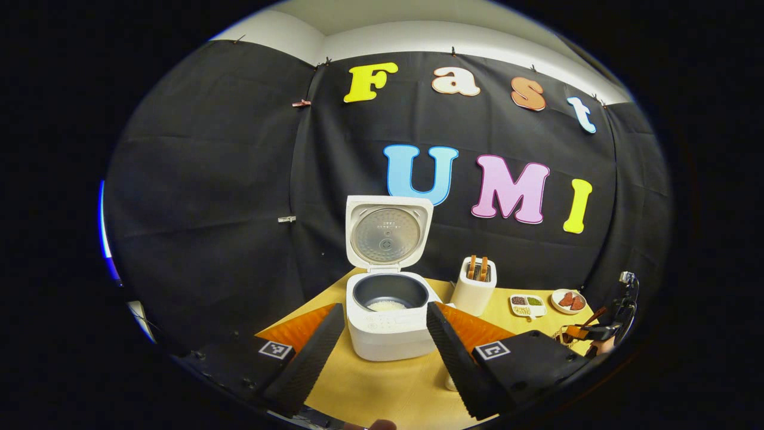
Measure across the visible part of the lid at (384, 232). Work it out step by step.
Actual span: about 24.7 cm
Edge pixels: (345, 231), (427, 235)
Span in the image = sqrt((427 - 345)^2 + (235 - 231)^2) = 82 px
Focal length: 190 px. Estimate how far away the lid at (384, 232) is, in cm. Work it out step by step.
Depth = focal length * actual span / span in the image = 190 * 24.7 / 82 = 57.2 cm
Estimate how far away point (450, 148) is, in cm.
74.1
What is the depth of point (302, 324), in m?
0.100
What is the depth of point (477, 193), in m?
0.747
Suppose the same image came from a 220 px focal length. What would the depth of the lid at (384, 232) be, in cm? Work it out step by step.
Depth = focal length * actual span / span in the image = 220 * 24.7 / 82 = 66.3 cm
